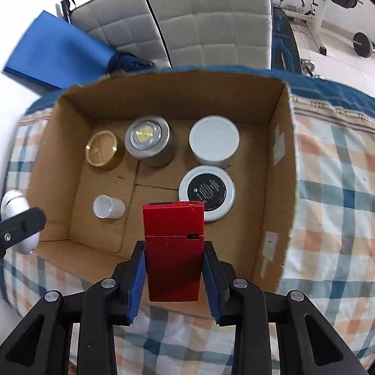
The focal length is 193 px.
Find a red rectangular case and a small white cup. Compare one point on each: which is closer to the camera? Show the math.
Red rectangular case: pixel (172, 250), depth ≈ 11.1 cm
Small white cup: pixel (107, 207), depth ≈ 25.8 cm
Comparison: 11.1 < 25.8
Answer: red rectangular case
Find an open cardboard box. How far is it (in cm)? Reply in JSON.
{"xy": [281, 158], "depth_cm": 18.5}
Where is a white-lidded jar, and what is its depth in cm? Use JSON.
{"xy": [214, 138], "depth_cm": 23.3}
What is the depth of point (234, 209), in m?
0.253
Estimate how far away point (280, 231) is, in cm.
16.3
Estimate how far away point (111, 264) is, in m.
0.249
